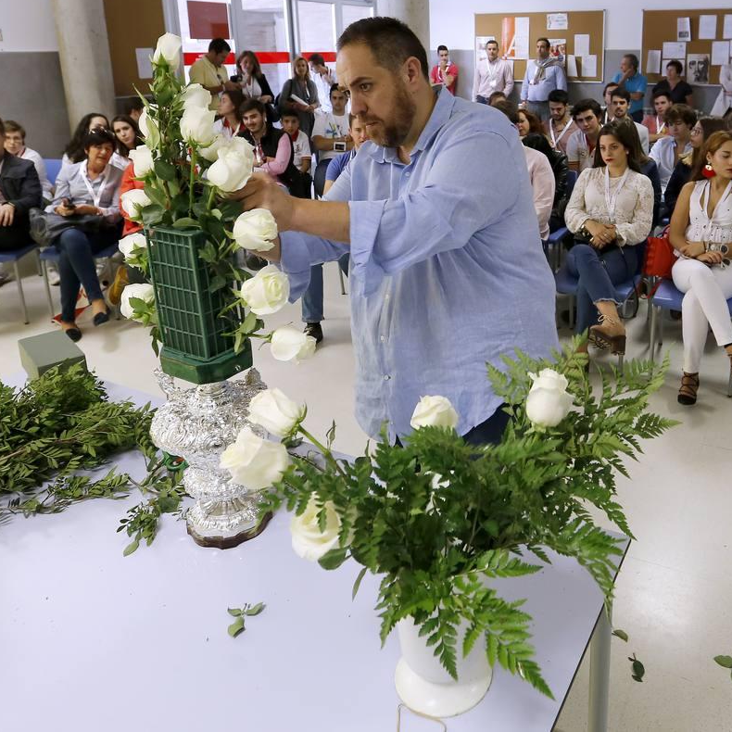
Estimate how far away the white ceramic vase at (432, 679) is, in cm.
114.6
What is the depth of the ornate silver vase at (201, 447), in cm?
153.4
